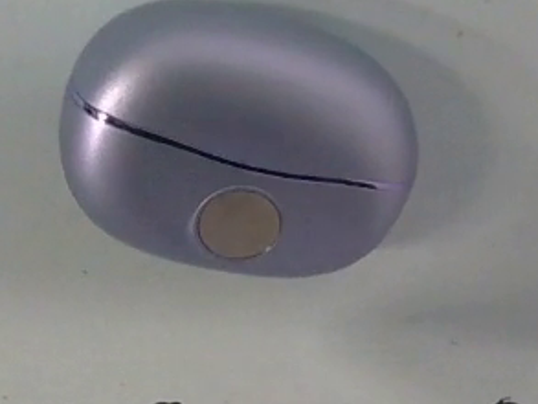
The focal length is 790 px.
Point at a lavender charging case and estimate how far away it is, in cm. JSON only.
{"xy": [235, 122], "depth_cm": 13.1}
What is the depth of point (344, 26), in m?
0.148
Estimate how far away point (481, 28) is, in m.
0.153
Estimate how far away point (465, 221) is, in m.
0.183
